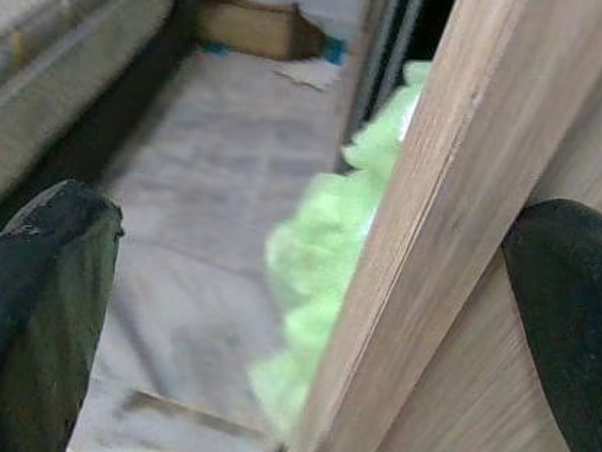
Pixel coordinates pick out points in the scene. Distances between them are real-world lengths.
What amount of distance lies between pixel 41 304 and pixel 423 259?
0.188 ft

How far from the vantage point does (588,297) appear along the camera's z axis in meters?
0.078

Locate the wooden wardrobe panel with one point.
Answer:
[496,212]

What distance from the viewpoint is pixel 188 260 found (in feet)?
3.609

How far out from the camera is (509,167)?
0.276 feet

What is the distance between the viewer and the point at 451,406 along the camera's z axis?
0.407 feet

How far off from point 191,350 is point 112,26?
2.037 feet

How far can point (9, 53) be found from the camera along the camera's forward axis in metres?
0.806

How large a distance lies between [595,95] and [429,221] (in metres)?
0.029

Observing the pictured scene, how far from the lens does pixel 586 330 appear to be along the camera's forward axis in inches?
3.12

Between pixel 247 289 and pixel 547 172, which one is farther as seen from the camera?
pixel 247 289

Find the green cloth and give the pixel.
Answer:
(336, 241)

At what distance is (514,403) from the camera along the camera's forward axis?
0.121 meters

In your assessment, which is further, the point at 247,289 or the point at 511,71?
the point at 247,289

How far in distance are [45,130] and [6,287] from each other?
3.169 ft

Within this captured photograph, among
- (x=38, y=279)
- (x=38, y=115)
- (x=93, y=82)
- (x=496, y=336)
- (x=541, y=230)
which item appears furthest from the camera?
(x=93, y=82)

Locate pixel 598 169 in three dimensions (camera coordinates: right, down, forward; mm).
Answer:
(45, -9, 93)

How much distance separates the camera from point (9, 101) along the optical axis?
2.653 ft

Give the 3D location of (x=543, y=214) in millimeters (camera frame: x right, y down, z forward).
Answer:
(36, -2, 90)
